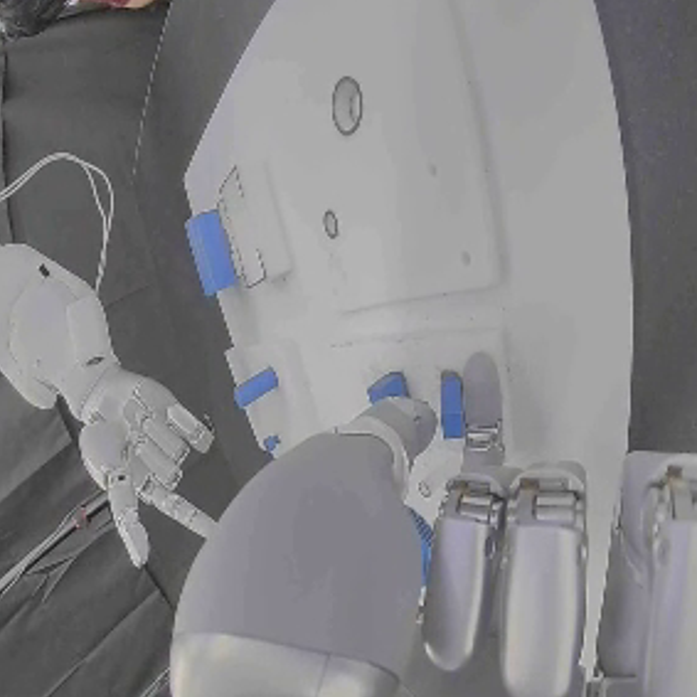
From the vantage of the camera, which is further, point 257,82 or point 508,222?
point 257,82

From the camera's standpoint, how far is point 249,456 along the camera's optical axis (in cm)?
52.6

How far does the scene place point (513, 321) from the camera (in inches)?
4.94

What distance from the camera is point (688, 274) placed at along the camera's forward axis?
0.073 metres

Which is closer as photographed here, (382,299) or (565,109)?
(565,109)

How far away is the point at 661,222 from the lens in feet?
0.255

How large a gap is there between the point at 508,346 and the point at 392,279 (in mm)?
60

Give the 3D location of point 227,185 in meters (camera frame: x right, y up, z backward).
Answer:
(-0.091, 0.098, -0.239)

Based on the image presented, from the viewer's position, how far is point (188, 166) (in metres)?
0.368

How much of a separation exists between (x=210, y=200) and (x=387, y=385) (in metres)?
0.261

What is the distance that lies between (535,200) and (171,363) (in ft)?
3.904

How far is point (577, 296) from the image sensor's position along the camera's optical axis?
4.04 inches

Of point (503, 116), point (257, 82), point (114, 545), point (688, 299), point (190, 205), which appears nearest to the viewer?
point (688, 299)

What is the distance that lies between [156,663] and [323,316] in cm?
132.8

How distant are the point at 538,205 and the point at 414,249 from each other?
0.055 meters

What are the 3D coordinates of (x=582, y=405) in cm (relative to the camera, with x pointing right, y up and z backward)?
(9.1, -1.5, -11.0)

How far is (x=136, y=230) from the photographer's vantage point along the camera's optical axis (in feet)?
3.269

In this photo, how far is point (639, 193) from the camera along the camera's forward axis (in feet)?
0.268

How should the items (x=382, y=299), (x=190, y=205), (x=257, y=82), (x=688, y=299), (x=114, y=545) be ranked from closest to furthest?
(x=688, y=299)
(x=382, y=299)
(x=257, y=82)
(x=190, y=205)
(x=114, y=545)

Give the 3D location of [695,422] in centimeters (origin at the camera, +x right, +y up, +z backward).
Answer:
(12.5, -1.5, -7.7)

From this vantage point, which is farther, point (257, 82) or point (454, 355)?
point (257, 82)

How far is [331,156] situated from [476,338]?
10.5 cm

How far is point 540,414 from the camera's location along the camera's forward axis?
0.126 metres
